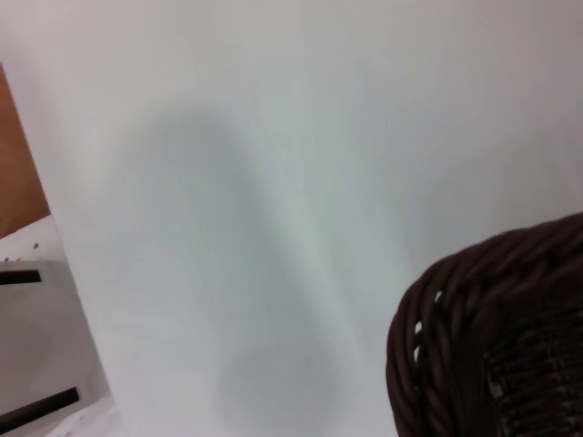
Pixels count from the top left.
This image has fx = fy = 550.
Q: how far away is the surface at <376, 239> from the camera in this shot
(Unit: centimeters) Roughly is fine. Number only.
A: 25
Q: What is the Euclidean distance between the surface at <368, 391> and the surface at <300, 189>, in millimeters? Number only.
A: 96
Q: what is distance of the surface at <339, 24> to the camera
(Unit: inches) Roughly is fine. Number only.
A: 10
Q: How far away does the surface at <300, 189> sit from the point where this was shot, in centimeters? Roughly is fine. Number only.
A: 26
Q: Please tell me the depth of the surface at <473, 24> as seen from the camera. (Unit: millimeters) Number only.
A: 244
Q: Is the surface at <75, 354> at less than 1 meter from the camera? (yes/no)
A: Yes.
